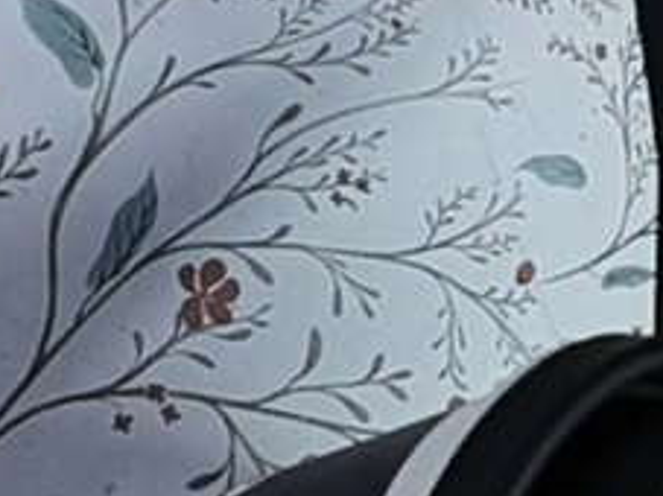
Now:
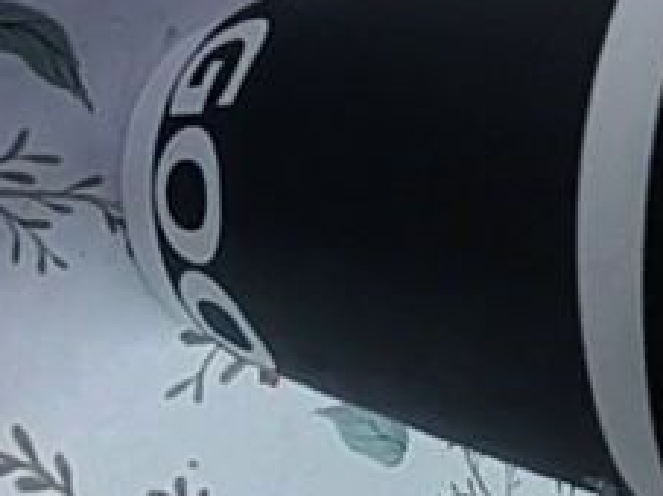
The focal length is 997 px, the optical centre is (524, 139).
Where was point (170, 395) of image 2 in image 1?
out of view
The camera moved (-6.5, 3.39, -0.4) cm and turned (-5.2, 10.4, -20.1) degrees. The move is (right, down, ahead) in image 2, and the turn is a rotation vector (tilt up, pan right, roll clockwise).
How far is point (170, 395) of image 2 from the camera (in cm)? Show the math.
In image 1: out of view, so can't triangulate
Depth: about 16.1 cm
